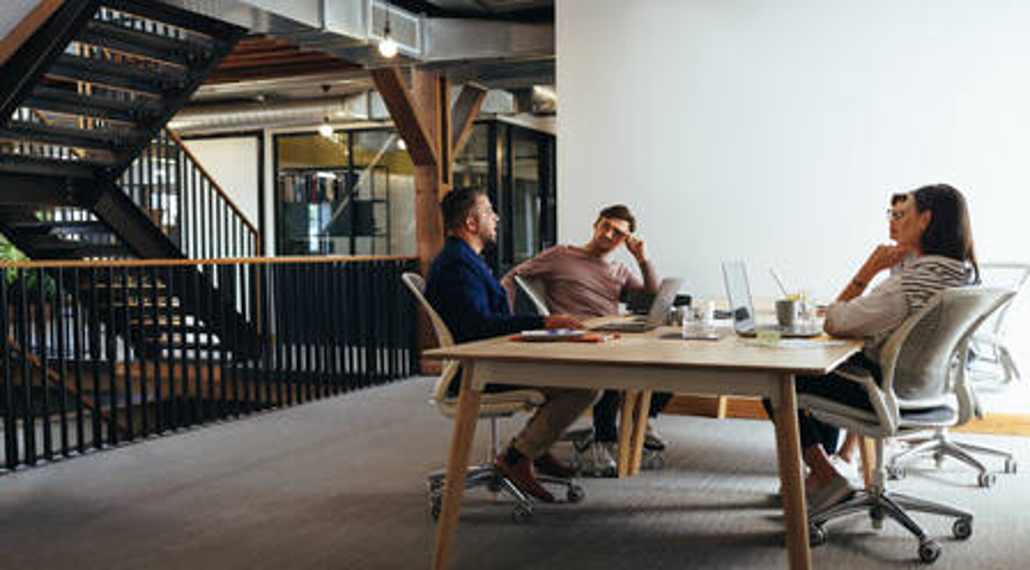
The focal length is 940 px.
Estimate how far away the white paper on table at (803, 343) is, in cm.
304.7
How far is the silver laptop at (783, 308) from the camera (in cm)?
349.8
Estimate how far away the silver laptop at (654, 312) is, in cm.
371.0
